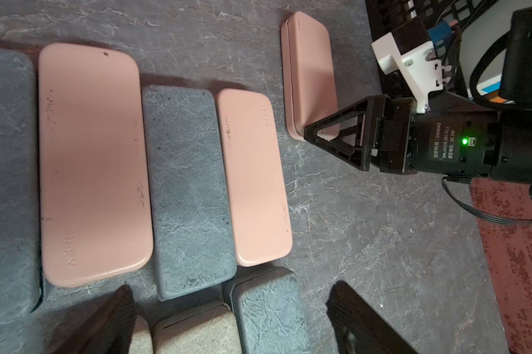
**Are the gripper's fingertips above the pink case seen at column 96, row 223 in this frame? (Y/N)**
N

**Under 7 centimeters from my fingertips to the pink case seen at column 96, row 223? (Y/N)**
N

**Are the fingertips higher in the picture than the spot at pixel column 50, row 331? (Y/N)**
Y

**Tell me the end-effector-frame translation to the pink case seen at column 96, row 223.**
left 9.4 centimeters; down 2.5 centimeters; forward 6.7 centimeters

